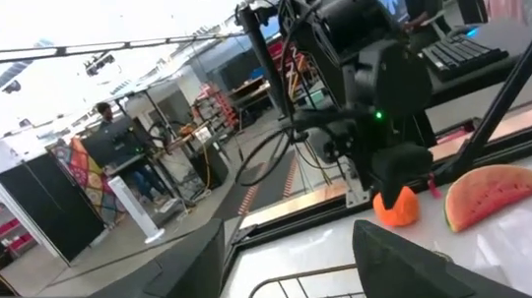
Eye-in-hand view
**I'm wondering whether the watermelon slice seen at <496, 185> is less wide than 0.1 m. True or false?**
True.

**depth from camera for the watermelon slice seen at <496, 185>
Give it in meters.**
Roughly 0.441 m.

